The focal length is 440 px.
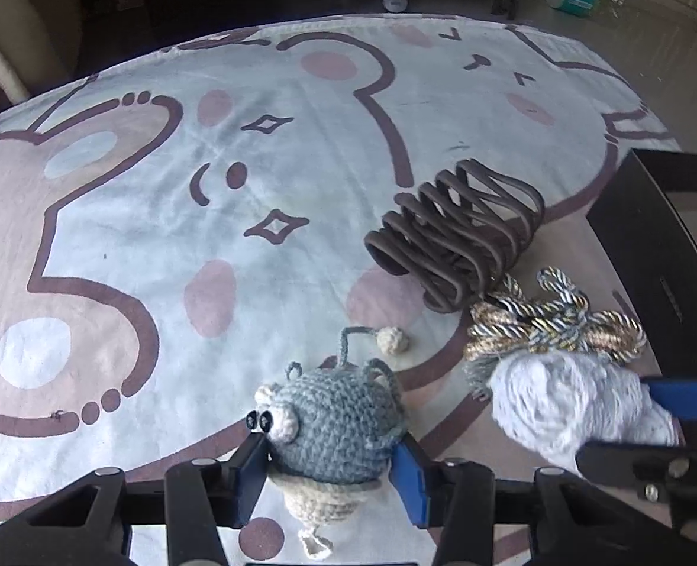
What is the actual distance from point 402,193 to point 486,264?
0.10 m

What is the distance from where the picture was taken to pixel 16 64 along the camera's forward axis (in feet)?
1.01

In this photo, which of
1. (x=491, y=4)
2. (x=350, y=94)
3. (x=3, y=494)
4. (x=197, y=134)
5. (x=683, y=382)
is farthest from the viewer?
(x=491, y=4)

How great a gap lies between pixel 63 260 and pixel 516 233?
0.885 feet

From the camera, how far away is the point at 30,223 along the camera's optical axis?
262 millimetres

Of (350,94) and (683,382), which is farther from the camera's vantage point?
(350,94)

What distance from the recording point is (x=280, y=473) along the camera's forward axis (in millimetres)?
132

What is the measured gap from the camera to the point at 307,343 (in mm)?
221

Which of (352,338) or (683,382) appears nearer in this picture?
(683,382)

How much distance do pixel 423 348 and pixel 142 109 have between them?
0.29 m

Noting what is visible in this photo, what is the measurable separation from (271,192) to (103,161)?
14.2 cm

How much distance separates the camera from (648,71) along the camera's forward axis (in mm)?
814

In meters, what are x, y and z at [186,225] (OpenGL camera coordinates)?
(-0.098, 0.037, -0.257)

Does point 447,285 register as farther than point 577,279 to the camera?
No

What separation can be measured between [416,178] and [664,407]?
0.20 m

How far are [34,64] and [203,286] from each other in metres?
0.35

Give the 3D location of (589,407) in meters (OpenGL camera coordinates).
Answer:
(0.089, -0.043, -0.140)

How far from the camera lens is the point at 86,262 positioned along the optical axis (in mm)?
243

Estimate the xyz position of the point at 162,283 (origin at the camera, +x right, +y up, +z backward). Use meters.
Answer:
(-0.105, 0.002, -0.235)

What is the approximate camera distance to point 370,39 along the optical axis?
376 millimetres

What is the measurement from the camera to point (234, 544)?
170 millimetres

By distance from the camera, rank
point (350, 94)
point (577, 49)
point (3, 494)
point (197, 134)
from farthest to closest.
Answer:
1. point (577, 49)
2. point (350, 94)
3. point (197, 134)
4. point (3, 494)

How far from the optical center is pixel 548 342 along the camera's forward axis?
19.4 centimetres
